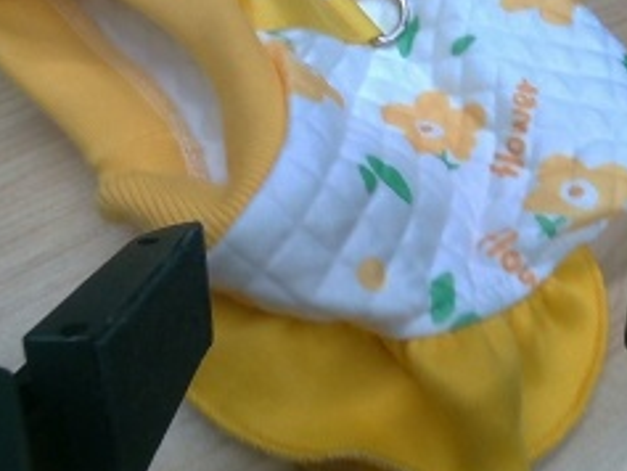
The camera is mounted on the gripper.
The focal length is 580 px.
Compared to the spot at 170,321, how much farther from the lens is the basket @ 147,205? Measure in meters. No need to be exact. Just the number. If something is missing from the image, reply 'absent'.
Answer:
absent
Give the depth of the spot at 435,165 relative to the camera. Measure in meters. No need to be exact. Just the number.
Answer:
0.15
